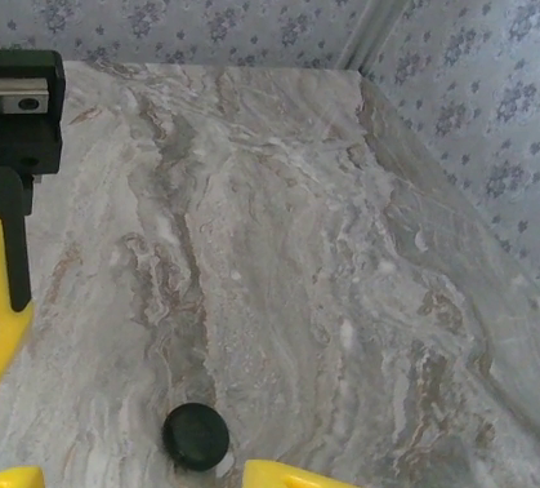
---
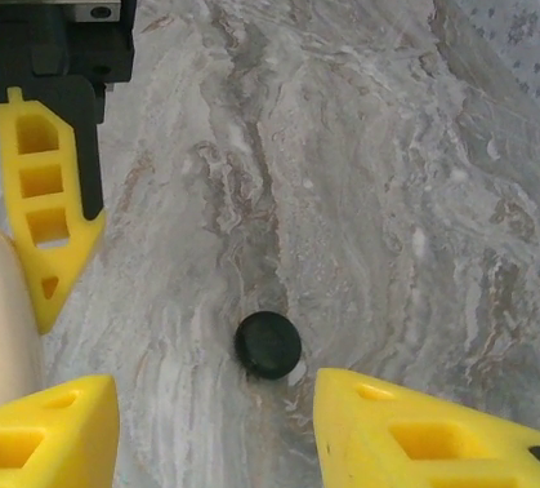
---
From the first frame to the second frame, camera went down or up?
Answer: down
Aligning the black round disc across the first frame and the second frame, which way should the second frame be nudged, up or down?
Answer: down
